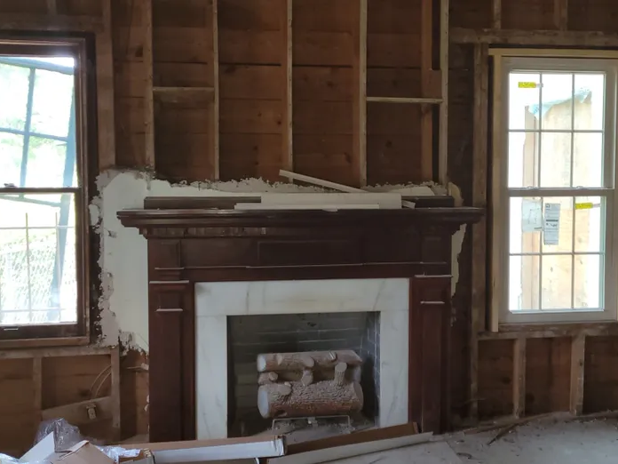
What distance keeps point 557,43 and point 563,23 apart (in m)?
0.12

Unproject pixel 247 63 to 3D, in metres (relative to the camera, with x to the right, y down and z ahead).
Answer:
(-0.33, -0.92, 3.80)

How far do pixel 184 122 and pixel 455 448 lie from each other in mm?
2282

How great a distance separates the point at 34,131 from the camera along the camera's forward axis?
377cm

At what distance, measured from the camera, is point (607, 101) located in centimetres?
401

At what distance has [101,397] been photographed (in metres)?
3.87

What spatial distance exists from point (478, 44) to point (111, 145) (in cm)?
210

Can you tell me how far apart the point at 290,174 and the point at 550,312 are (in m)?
1.76

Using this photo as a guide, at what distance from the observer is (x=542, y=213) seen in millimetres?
4022

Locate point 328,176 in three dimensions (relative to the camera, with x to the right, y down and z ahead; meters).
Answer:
(0.11, -0.31, 3.87)

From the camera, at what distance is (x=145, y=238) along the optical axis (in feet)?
12.3

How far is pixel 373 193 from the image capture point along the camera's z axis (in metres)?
3.71

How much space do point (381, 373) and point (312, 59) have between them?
5.82 feet

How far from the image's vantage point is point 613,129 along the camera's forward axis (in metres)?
4.00

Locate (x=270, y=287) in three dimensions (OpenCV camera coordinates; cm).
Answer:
(-20, 29, 367)

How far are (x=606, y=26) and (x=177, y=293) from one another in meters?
2.88

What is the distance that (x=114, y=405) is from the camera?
3855 mm

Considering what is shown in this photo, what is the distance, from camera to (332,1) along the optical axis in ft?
12.6
